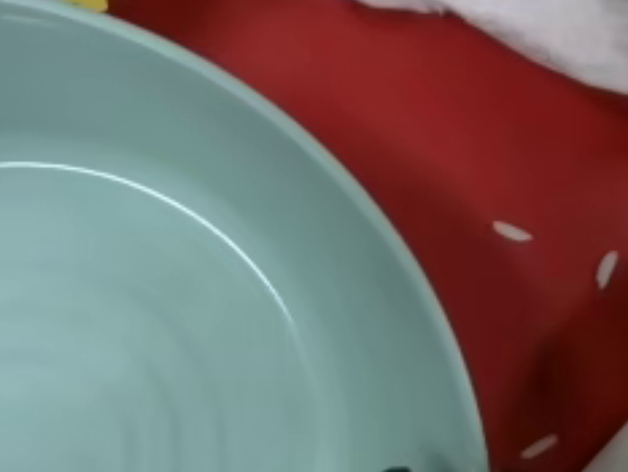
pale green bowl position in the image: 6,338
front-most of the point at 349,454, the point at 39,66: the point at 39,66
